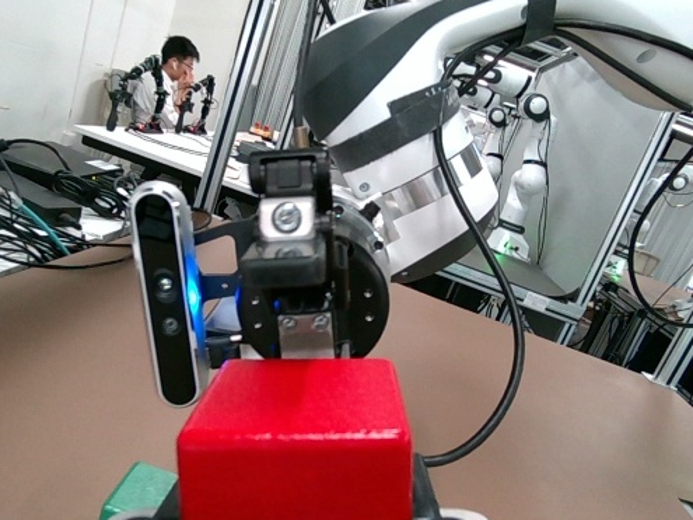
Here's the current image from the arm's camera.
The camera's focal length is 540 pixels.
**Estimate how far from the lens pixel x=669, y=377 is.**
1385 mm

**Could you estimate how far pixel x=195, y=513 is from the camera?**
108 mm

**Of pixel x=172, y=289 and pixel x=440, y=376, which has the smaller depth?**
pixel x=172, y=289

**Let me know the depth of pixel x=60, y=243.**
837 mm

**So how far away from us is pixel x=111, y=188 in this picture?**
1138 mm

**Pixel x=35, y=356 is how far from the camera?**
547 mm

